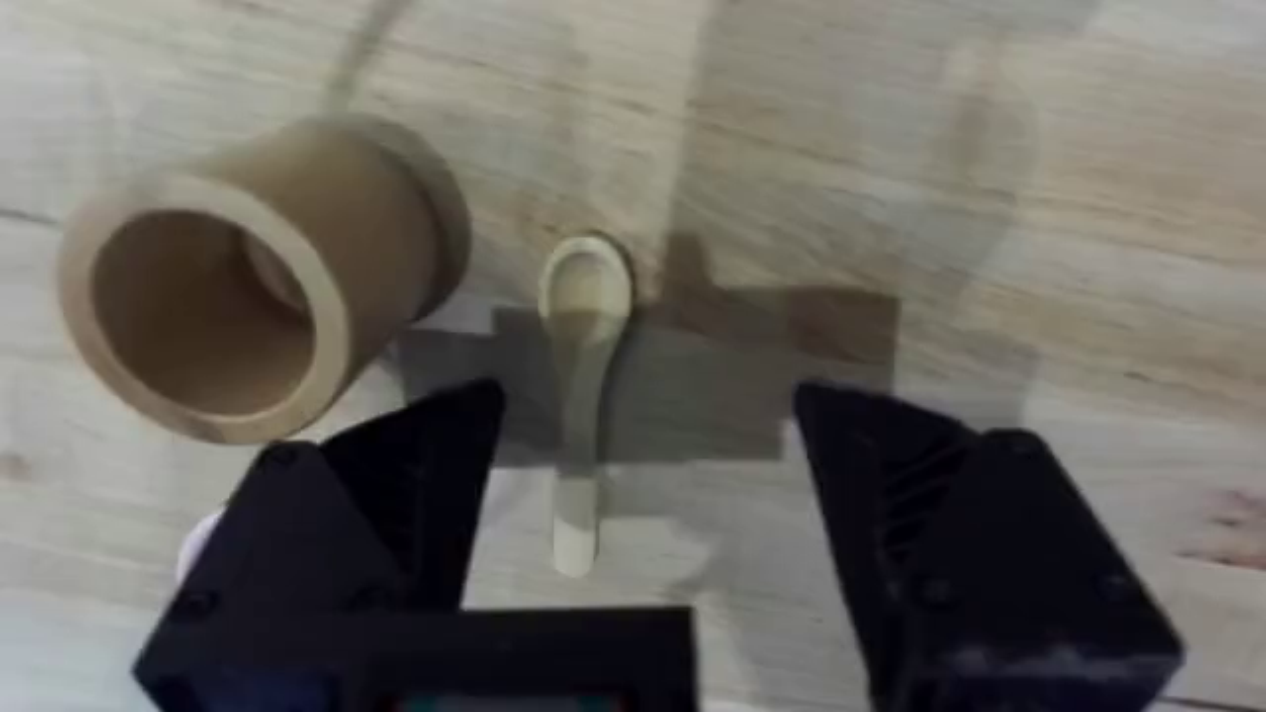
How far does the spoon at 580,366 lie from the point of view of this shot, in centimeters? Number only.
20.4
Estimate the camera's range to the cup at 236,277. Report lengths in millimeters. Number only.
179
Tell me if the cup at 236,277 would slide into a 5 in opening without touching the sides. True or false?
True
